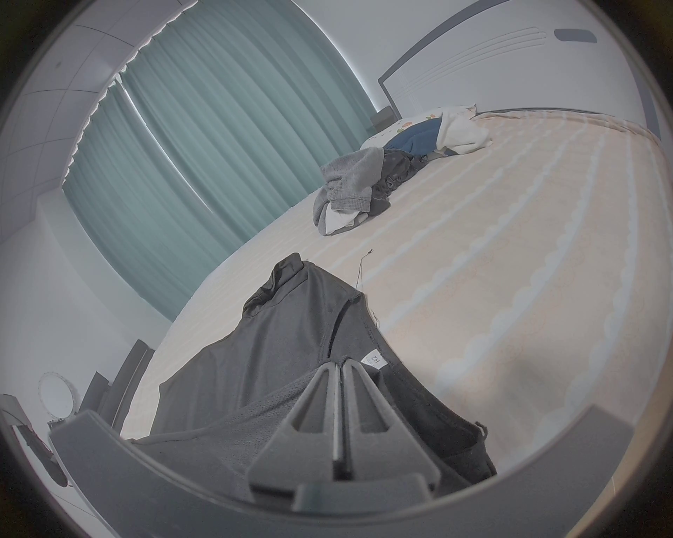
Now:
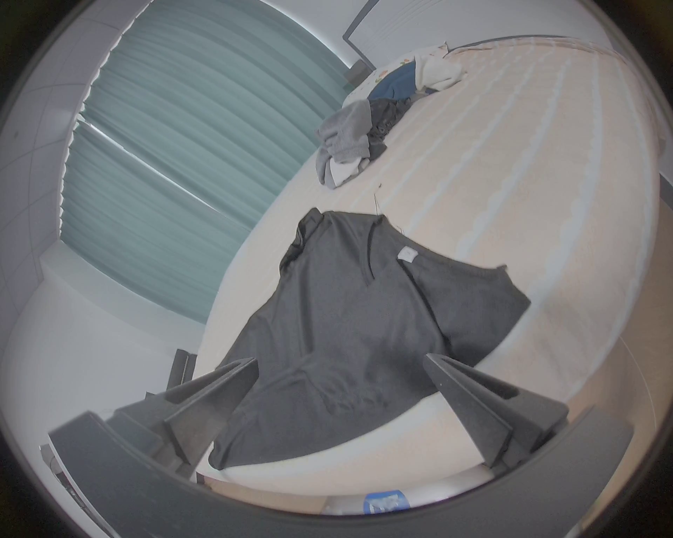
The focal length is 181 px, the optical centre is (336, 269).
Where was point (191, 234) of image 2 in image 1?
[183, 231]
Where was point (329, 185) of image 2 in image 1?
[321, 230]
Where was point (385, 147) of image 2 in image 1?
[388, 205]
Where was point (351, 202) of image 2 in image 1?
[335, 259]
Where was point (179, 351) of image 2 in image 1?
[139, 342]
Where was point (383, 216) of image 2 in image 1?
[361, 295]
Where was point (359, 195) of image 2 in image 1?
[345, 254]
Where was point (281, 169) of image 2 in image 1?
[287, 193]
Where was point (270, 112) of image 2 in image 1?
[292, 135]
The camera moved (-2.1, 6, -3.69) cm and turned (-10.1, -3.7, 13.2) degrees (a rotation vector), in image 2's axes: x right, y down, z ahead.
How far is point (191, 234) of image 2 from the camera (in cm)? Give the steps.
Match in image 1: (183, 231)
Lens distortion: too large to triangulate
Depth by eye ≈ 147.3 cm
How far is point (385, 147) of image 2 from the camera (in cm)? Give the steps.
Match in image 1: (388, 205)
Lens distortion: too large to triangulate
Depth by eye ≈ 36.1 cm
